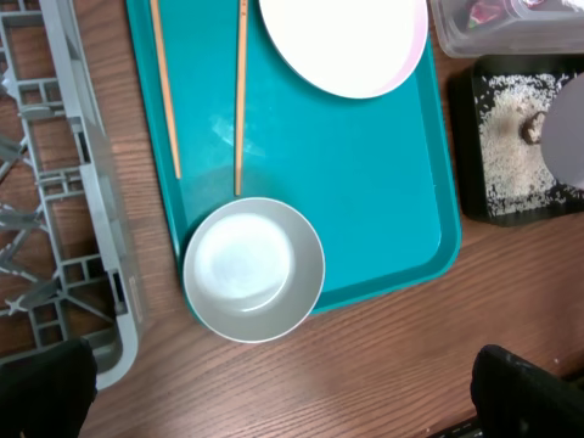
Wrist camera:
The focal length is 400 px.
Question: how far away is the spot at pixel (481, 40) from the camera in this shot
Use centimeters.
Answer: Approx. 41.9 centimetres.

Question: Distance from camera to the spot at pixel (473, 33): does it exceed 22 centimetres?
Answer: Yes.

Question: Need the farther of the spot at pixel (415, 309) and the spot at pixel (214, 105) from the camera.
Answer: The spot at pixel (415, 309).

Question: What's the distance from my viewpoint to the spot at pixel (140, 163)? Use centimeters.
Answer: Approx. 34.1 centimetres.

Question: Distance of the spot at pixel (185, 376) from the lens? Use centimeters.
Answer: Approx. 35.3 centimetres.

